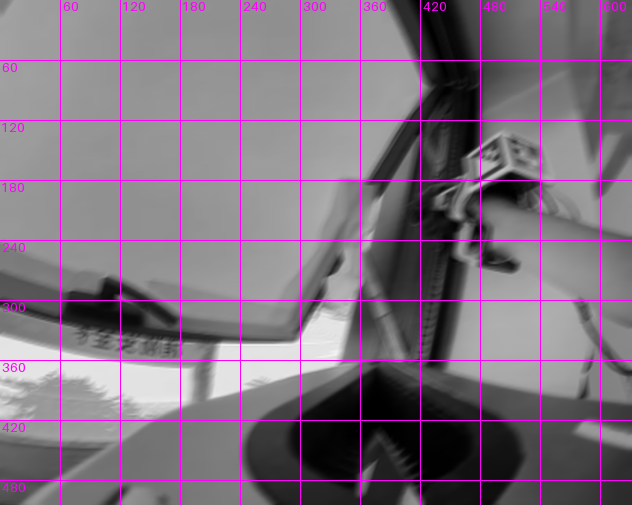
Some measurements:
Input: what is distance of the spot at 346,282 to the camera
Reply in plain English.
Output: The distance from the camera to the spot at 346,282 is 46.0 cm.
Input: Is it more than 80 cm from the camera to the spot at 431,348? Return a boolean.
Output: False
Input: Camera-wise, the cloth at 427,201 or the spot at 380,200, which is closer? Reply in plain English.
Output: When the cloth at 427,201 and the spot at 380,200 are compared by distance to the camera, the closer is the cloth at 427,201.
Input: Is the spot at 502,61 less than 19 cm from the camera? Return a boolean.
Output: False
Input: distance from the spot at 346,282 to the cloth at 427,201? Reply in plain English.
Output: The Euclidean distance from the spot at 346,282 to the cloth at 427,201 measures 22.3 cm.
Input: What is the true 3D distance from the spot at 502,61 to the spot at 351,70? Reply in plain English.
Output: As the crow flies, the spot at 502,61 to the spot at 351,70 is 45.9 cm.
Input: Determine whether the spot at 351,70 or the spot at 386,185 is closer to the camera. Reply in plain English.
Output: Between the spot at 351,70 and the spot at 386,185, the one that comes first in depth is the spot at 351,70.
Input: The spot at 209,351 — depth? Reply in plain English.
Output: Along the camera's viewing axis, the spot at 209,351 is 382.0 cm out.
